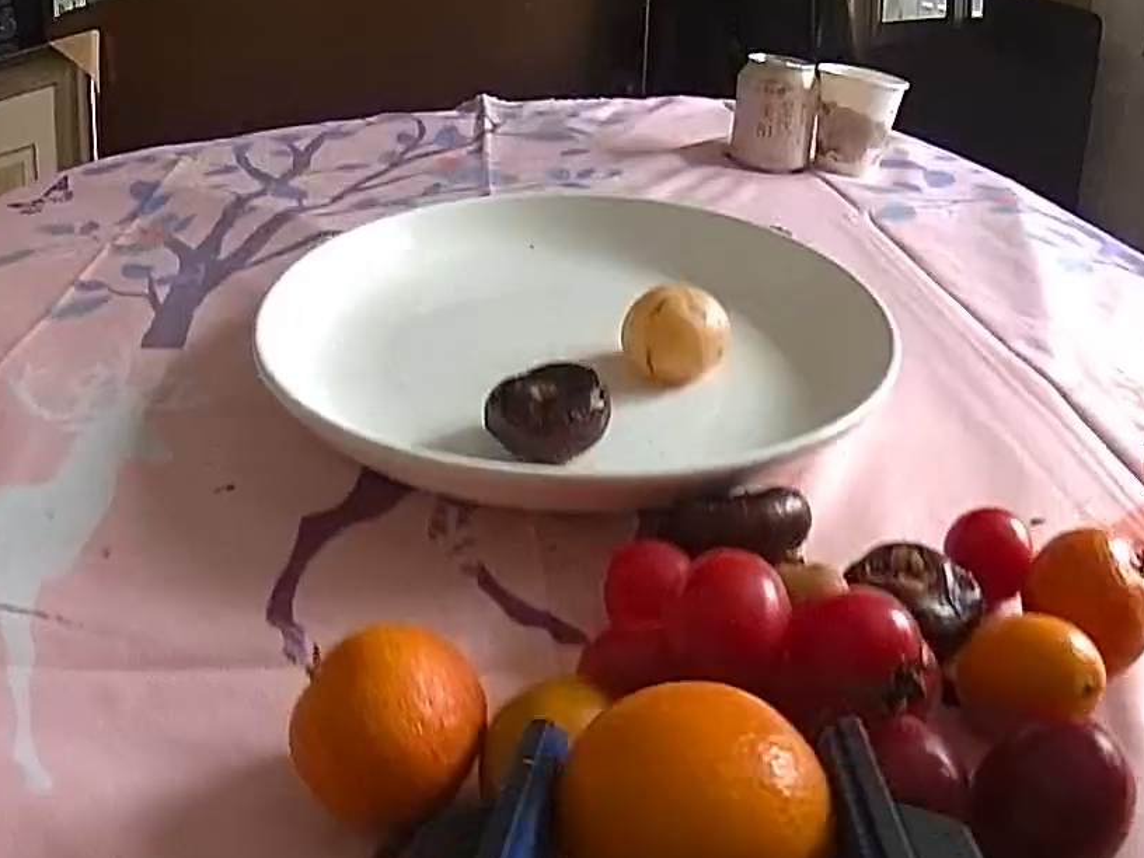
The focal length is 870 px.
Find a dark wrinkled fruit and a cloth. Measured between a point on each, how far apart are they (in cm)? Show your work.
Dark wrinkled fruit: at (550, 414), depth ≈ 28.4 cm
Cloth: at (3, 846), depth ≈ 15.2 cm
Offset in the image plane ≈ 16.9 cm
Depth offset = 28.4 − 15.2 = 13.2 cm
Total distance = √(offset in the image plane² + depth offset²) = √(16.9² + 13.2²) = 21.4 cm
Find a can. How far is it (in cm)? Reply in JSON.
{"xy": [774, 112], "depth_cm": 61.5}
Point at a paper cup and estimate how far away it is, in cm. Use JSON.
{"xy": [861, 119], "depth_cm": 62.3}
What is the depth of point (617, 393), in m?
0.338
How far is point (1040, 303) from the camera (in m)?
0.474
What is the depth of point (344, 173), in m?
0.570
